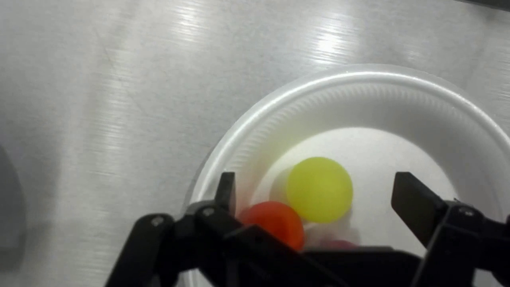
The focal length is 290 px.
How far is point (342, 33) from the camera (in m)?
0.20
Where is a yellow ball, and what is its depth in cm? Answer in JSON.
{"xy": [319, 189], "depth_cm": 16.6}
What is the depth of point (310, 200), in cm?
16.6
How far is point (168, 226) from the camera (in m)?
0.11
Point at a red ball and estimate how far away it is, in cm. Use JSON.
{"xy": [279, 223], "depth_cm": 16.0}
